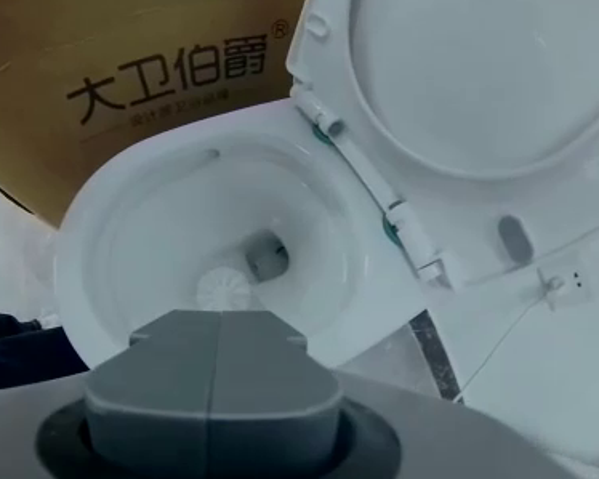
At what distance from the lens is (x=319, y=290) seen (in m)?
0.37

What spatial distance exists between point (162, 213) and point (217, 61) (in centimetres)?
27.2

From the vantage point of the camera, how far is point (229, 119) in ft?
1.06

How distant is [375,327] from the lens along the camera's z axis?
0.872 feet

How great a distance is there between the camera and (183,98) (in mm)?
350

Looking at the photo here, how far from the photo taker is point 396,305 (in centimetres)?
28.1

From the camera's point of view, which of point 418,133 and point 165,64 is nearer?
point 418,133

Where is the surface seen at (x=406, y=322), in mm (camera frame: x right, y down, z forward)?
(126, 94, 279)

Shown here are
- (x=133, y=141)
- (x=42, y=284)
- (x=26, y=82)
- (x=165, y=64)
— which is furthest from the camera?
(x=42, y=284)

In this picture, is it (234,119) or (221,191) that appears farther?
(221,191)

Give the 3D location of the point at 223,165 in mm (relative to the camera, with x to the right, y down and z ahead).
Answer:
(-118, -120, 367)

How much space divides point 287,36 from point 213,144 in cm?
24.9

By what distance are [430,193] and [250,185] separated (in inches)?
10.55

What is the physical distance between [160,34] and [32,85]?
19.8 centimetres

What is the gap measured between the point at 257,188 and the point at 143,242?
8.23 inches

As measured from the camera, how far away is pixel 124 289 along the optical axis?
0.27m

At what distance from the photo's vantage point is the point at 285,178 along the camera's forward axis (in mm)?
393

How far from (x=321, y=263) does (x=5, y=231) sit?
3.284ft

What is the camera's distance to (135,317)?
0.27 meters

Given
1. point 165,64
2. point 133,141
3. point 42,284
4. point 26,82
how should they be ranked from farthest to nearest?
1. point 42,284
2. point 133,141
3. point 165,64
4. point 26,82

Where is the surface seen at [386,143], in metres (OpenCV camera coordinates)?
(0.097, -0.101, 0.259)

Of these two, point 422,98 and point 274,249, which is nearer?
point 422,98

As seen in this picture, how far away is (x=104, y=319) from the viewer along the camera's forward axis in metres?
0.20
